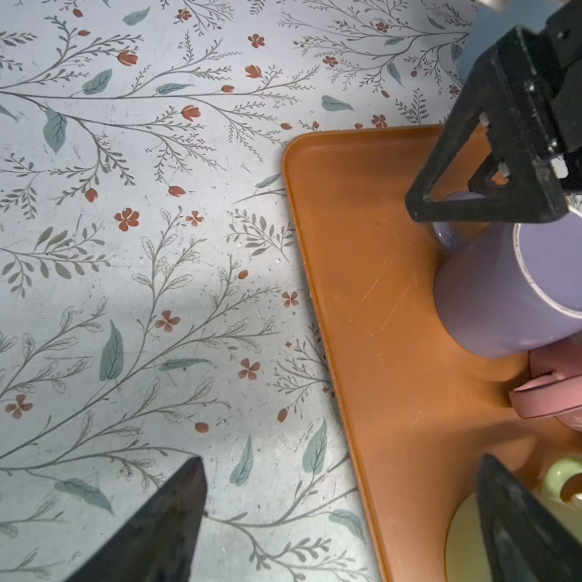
Gripper-to-purple mug at pixel column 525, row 285 alignment offset, please. Answer in m. Answer: Right 0.107 meters, up 0.001 meters
What is the projected distance from the fingertips to the purple mug at pixel column 525, row 285 along the approach direction in m? Answer: 0.107 meters
In a straight line, how far is the orange tray at pixel column 428, row 414 from the fingertips in m? Answer: 0.162 meters
